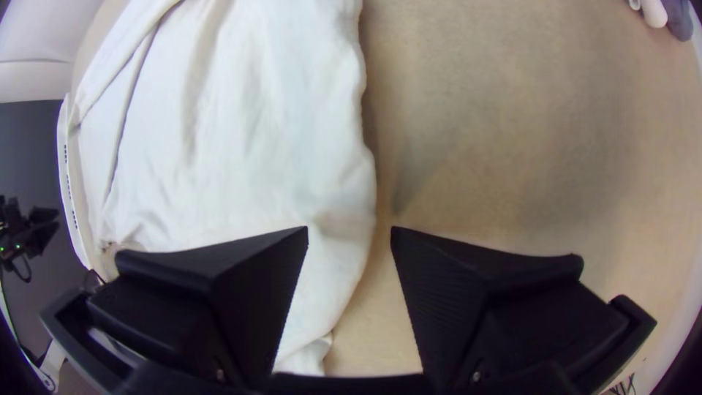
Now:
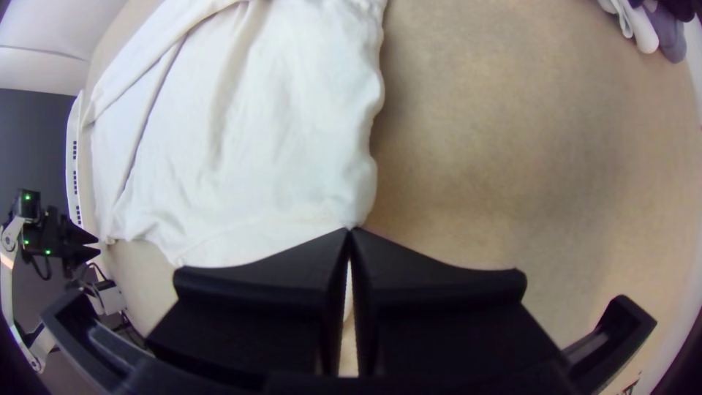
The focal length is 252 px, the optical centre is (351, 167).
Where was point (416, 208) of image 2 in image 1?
[408, 198]
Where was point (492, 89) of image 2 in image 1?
[492, 59]
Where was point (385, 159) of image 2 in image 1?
[370, 143]
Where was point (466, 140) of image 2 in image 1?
[464, 118]
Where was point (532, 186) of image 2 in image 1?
[540, 170]
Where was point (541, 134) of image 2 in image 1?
[549, 110]
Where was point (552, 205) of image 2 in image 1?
[562, 190]
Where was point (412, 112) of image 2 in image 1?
[400, 87]
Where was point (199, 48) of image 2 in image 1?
[170, 37]
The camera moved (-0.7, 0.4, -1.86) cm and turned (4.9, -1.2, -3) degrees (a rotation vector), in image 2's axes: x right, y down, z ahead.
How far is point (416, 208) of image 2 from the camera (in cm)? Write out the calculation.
In image 1: (408, 198)
Lens distortion: small
With the camera's turn undone = (408, 198) rotated by (-4.9, 1.2, 3) degrees = (412, 224)
Disparity in y = 224 − 208 = 16 px
Pixels from centre = 224 − 167 = 57 px
Depth = (focal length × move down − pixels from centre × move ahead) / disparity = (252 × 0.4 − 57 × (-1.86)) / 16 = (100.8 − (-106.02)) / 16 = 206.82 / 16 = 12.9 cm
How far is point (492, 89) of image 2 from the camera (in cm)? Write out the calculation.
In image 1: (492, 59)
Lens distortion: too large to triangulate
Estimated depth ≈ 12.1 cm
